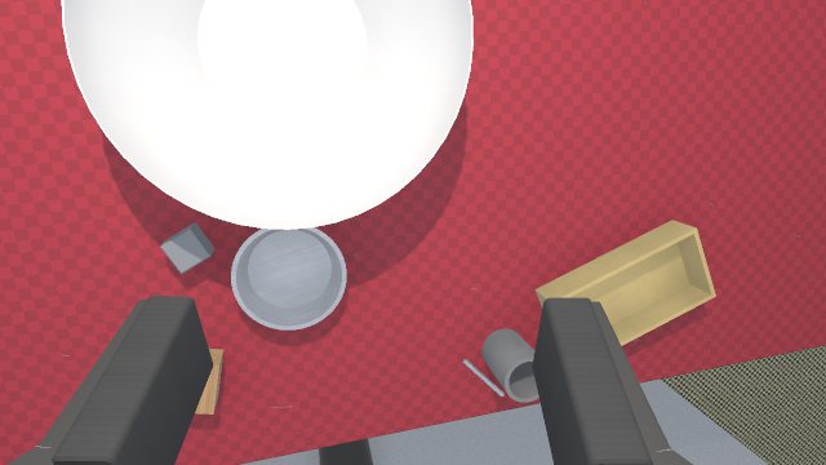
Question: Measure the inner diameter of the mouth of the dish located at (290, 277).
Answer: 3 inches

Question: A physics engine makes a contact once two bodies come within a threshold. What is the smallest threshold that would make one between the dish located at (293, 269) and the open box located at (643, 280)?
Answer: 7 inches

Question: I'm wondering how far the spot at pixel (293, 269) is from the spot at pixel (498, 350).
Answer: 7 inches

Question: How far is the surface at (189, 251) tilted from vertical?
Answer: 90°

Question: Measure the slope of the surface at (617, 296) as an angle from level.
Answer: 0°

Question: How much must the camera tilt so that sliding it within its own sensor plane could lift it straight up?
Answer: 72°

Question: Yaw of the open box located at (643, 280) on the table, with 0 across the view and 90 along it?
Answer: 24°

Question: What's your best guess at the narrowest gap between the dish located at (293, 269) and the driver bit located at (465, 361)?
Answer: 5 inches

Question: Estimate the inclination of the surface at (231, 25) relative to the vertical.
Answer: 90°

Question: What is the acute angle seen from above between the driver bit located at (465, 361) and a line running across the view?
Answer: 46°

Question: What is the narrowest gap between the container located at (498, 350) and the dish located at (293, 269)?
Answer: 6 inches

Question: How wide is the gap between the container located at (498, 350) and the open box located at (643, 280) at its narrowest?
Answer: 1 inch

